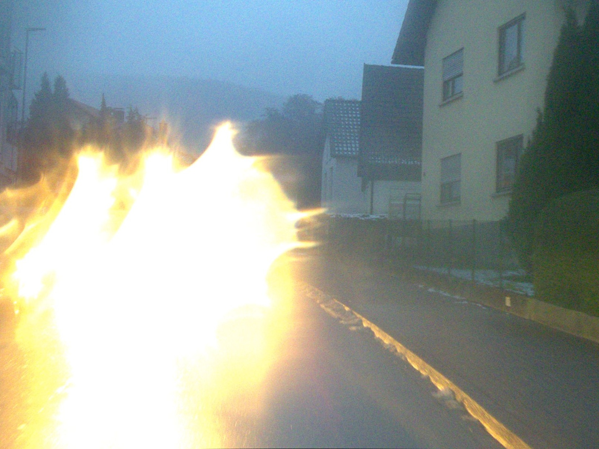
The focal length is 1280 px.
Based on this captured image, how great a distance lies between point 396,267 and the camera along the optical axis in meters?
30.0

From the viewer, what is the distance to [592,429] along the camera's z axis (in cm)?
875

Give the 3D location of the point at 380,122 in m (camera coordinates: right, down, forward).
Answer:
(3.82, -4.78, 60.60)

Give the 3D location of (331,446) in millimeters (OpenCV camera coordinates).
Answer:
(211, 1440, 8373)

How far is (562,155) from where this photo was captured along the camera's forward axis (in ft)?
73.0

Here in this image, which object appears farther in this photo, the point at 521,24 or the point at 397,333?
the point at 521,24

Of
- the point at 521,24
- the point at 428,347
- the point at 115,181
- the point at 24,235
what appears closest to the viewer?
the point at 428,347

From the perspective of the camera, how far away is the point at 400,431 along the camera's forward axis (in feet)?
29.9

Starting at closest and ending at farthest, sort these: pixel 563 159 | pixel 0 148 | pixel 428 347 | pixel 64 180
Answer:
pixel 428 347 < pixel 563 159 < pixel 0 148 < pixel 64 180

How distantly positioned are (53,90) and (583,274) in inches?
2516

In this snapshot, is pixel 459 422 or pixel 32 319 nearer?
pixel 459 422

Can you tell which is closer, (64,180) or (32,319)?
(32,319)

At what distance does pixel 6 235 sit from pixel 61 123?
198ft

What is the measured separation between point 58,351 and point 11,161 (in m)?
27.7

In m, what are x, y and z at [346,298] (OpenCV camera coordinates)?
(0.78, 1.21, 21.19)

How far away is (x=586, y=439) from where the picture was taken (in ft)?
27.3

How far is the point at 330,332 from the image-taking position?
16.5 m

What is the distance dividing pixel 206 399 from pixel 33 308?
6.67 meters

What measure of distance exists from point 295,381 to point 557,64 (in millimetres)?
18258

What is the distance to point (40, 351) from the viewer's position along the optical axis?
13.3 metres

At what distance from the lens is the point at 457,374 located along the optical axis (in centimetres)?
1159

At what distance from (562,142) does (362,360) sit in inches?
405

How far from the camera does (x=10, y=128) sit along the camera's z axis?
3994cm
